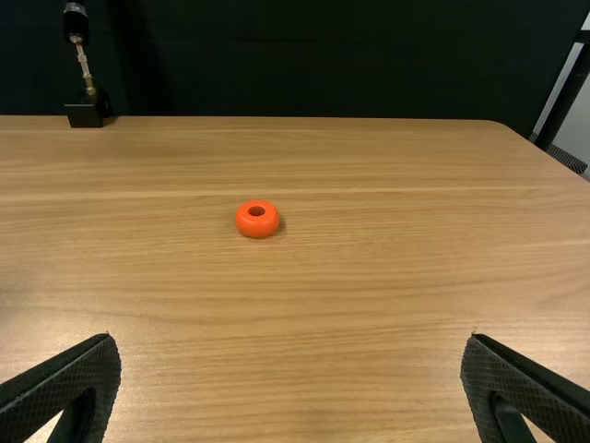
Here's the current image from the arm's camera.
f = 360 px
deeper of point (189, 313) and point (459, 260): point (459, 260)
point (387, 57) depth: 678 mm
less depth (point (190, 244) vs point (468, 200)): point (190, 244)
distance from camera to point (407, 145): 541 mm
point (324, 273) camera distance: 318 mm
